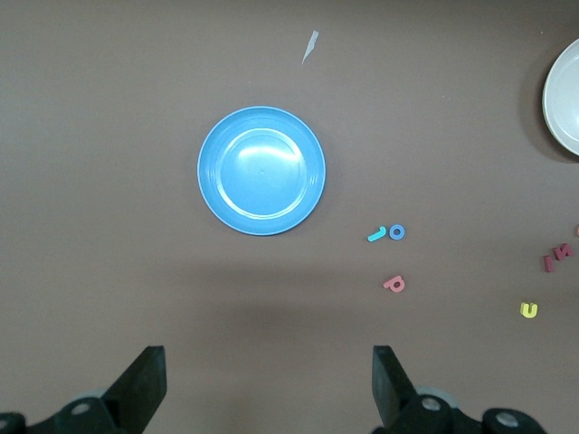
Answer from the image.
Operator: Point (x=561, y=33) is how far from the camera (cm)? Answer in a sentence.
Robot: The depth of point (x=561, y=33) is 54.5 centimeters.
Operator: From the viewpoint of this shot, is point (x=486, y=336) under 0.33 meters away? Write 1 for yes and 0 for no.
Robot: 0
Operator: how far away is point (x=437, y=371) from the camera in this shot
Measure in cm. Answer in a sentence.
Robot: The distance between the lens and point (x=437, y=371) is 59.3 centimeters.
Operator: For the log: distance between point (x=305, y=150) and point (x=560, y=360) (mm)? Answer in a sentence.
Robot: The 3D distance between point (x=305, y=150) and point (x=560, y=360) comes to 560 millimeters.
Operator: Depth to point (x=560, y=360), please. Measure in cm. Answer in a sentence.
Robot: The distance from the camera to point (x=560, y=360) is 59.2 centimeters.
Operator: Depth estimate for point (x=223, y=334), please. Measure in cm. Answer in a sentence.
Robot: Measured from the camera, point (x=223, y=334) is 58.6 centimeters away.
